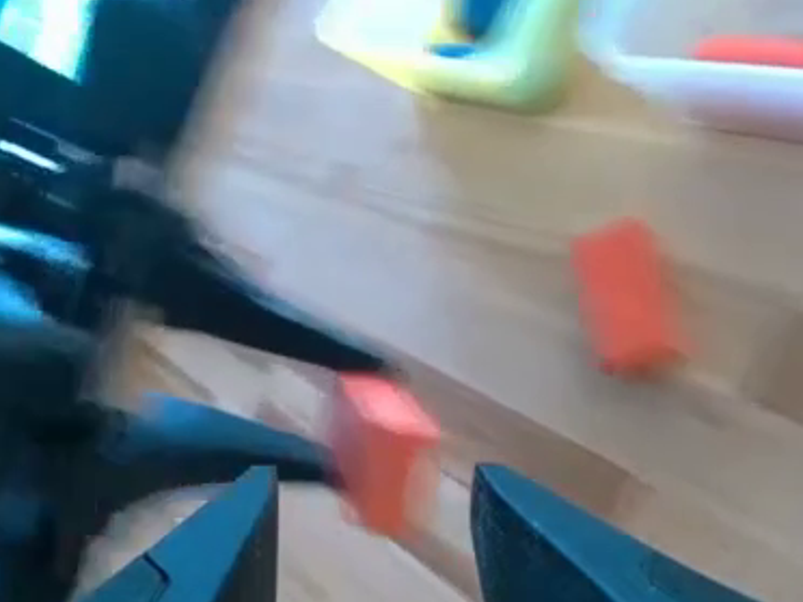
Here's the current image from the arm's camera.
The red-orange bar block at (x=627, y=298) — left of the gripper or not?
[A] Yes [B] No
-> B
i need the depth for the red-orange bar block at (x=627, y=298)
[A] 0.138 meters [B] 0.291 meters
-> B
